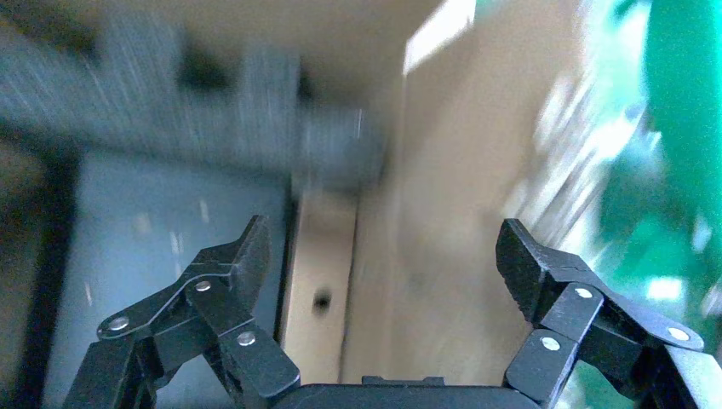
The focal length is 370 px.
depth of pixel <145, 236>
No need to be exact.
=> 0.32 meters.
Find the depth of pixel <77, 321>. No need to be exact.
=> 0.31 meters.
Is pixel <33, 326> at less than 0.5 meters from the camera?
=> Yes.
So how far is pixel <33, 326> from pixel <77, 321>? No need to be exact.
=> 0.03 meters.
Can you measure pixel <111, 234> to pixel <14, 313>? No need to be exact.
=> 0.09 meters.
Is distance camera to pixel <141, 244> smaller than 0.6 meters?
=> Yes.
I want to know how far pixel <44, 267> is from pixel <145, 236>. No need to be exact.
=> 0.08 meters.
Looking at this photo, what's the depth of pixel <14, 313>? No need to be exact.
=> 0.29 meters.
